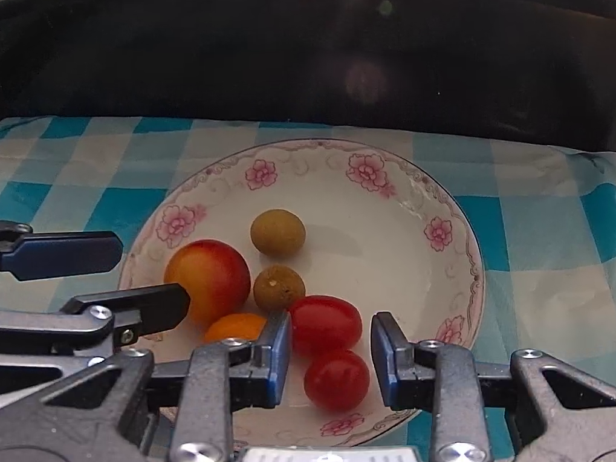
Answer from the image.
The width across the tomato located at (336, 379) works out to 1.1in.
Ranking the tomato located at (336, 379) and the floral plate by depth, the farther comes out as the floral plate.
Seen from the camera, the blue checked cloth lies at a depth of 9.2in.
